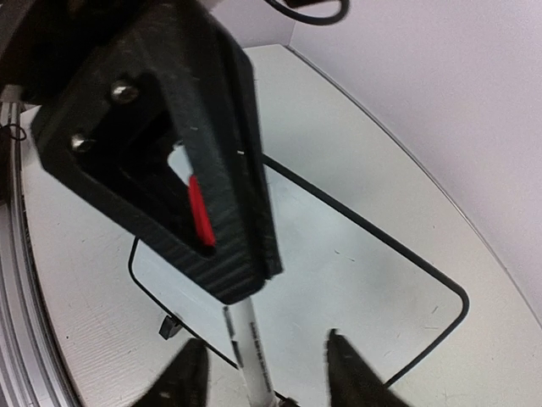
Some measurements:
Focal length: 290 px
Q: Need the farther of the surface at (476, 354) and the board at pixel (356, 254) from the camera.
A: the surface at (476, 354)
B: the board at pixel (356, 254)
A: A
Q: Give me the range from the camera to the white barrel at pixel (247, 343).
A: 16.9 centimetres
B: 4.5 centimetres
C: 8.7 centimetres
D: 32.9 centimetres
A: C
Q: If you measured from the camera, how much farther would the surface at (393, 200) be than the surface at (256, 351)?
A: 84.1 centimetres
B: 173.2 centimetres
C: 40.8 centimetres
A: C
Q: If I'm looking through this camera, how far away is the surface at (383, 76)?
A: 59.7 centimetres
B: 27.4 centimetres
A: A
